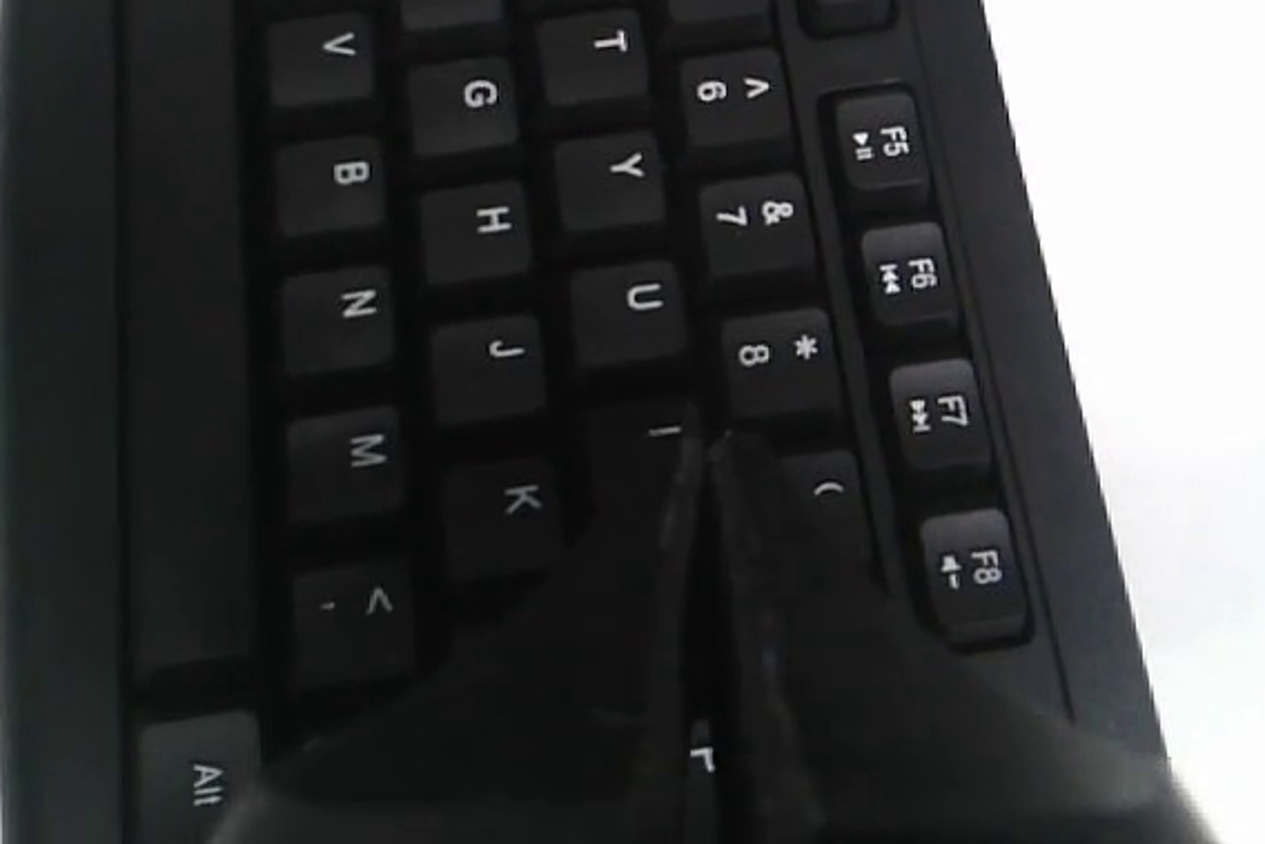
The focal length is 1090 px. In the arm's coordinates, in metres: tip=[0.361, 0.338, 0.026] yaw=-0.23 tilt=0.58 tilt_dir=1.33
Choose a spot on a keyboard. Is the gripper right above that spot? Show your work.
Keyboard: at (466, 110)
Going straight down, the gripper lands at: (697, 566)
Offset right in the picture ≈ -0.034 m
Offset up in the picture ≈ 0.060 m
Picture right, in the arm's axes = (cos(yaw), sin(yaw)) = (cos(-0.23), sin(-0.23)) = (0.974, -0.228)
Picture up, in the arm's axes = (-sin(yaw), cos(yaw)) = (0.228, 0.974)
Move = offset right * picture right + offset up * picture up = -0.034 * (0.974, -0.228) + 0.060 * (0.228, 0.974) = (-0.019, 0.066) m
Goal = tip + move = (0.361, 0.338) + (-0.019, 0.066) = (0.342, 0.404) m
Distance to move = sqrt((-0.019)^2 + 0.066^2) = 0.069 m
Lined up (within 0.02 m)? 0.069 >= 0.02, so no
